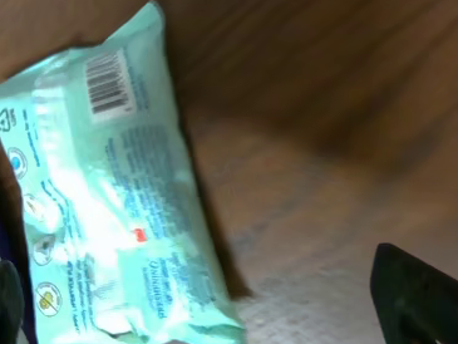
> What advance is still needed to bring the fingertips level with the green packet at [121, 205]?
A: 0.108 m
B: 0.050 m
B
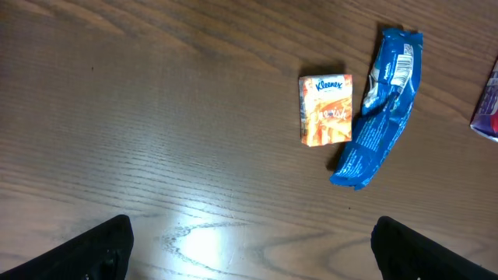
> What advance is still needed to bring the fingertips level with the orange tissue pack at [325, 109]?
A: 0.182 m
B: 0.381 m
A
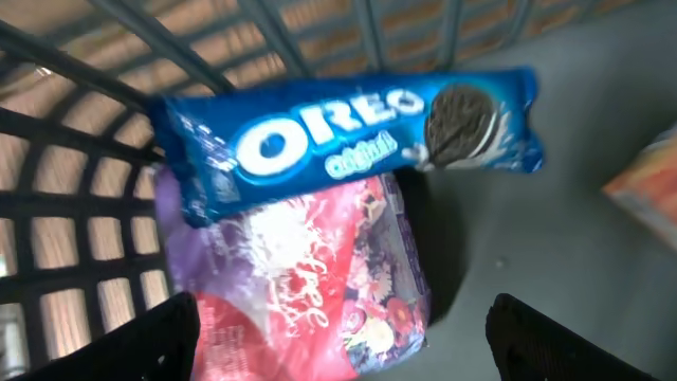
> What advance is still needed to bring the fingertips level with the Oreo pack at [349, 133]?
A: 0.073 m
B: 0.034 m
A
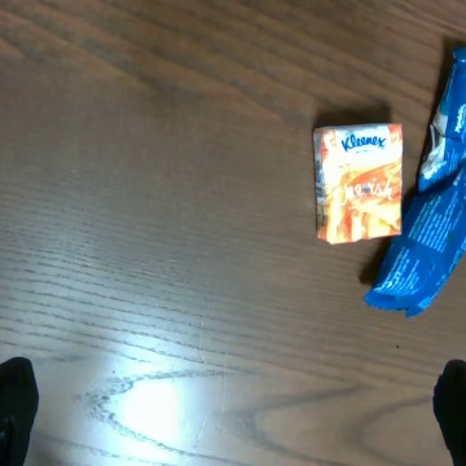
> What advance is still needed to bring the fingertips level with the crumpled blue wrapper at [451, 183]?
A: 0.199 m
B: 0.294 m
A
